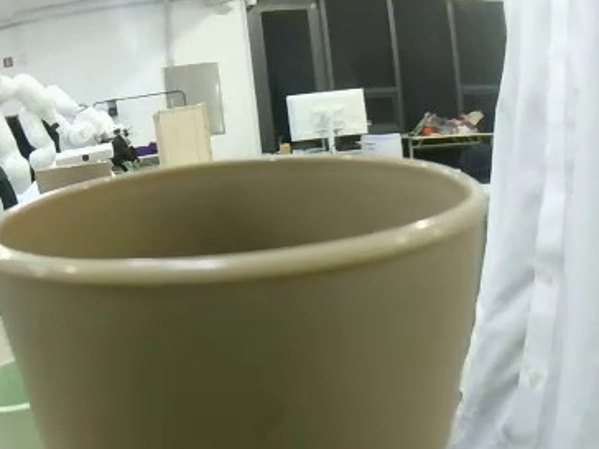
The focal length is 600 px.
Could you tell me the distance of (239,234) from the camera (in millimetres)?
119

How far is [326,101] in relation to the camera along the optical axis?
16.863 feet

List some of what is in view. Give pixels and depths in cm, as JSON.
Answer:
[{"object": "mint cup", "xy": [17, 441], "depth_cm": 31.7}]

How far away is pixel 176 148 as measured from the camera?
8.018 ft

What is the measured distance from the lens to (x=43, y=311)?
0.06 m

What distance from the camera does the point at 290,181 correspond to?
4.61 inches

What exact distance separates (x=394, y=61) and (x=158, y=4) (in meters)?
2.46

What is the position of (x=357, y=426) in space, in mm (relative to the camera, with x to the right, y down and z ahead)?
(7, 22, 63)

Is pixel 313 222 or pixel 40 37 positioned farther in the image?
pixel 40 37

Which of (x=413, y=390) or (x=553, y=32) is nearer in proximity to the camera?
(x=413, y=390)

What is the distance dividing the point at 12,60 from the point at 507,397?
565.5 cm

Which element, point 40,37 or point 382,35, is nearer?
point 40,37

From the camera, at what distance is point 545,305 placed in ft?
1.65

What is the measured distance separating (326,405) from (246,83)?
19.311ft

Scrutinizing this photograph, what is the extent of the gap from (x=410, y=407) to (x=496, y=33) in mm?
6960

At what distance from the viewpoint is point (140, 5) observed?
5.30 m

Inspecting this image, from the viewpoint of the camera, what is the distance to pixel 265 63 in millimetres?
5811

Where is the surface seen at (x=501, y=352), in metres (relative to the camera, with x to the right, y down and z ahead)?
(0.200, 0.120, 0.548)
